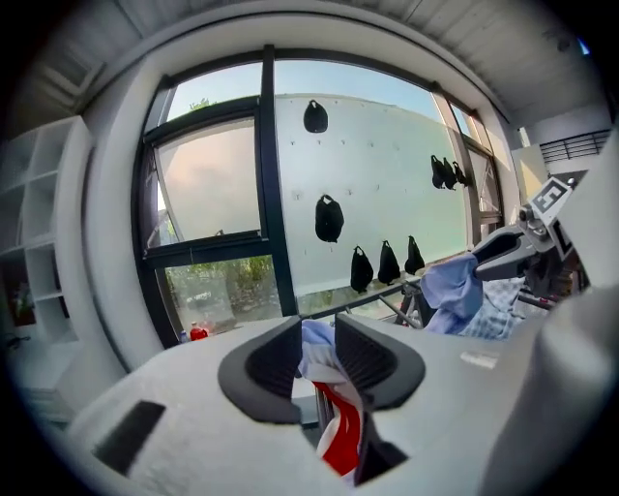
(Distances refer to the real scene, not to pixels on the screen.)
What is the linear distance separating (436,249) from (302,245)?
3.316 feet

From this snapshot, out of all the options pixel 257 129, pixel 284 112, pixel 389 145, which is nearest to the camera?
pixel 257 129

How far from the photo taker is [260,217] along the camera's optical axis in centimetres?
65.7

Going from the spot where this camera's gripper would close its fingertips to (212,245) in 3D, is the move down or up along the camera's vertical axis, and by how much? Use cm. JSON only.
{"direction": "up", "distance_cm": 4.7}

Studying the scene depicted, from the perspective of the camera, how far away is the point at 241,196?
2.613 feet

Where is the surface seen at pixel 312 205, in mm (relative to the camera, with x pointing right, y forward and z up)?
(0, 771, 208)

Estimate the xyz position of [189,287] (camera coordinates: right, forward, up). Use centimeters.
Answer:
(-81.4, 76.6, -28.3)

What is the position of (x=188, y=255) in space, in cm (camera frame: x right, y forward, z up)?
(-65.0, 62.1, -5.8)

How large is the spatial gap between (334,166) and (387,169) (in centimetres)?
35.9

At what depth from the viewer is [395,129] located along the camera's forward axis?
799mm

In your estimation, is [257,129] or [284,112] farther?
[284,112]

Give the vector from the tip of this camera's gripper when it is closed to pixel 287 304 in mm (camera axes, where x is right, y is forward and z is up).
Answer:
(-131, 566, -243)

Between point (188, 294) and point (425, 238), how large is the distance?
1.682 m

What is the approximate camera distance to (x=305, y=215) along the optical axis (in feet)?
2.527

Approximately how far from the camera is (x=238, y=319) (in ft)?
2.699

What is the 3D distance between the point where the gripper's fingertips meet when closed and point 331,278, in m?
0.722

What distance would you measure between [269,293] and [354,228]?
62.5 cm

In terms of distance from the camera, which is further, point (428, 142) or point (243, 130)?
point (428, 142)

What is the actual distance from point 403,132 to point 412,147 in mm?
133

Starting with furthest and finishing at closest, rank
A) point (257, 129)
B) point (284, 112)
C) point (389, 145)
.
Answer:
point (389, 145) > point (284, 112) > point (257, 129)

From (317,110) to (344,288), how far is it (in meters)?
1.103

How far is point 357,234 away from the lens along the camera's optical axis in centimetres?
81.4

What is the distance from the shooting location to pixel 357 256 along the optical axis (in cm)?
80.5

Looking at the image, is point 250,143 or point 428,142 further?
point 428,142

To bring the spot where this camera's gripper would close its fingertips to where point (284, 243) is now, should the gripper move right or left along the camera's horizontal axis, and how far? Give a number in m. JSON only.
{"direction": "left", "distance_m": 0.137}

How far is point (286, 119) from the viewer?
2.317 feet

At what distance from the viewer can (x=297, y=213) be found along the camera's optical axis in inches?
30.10
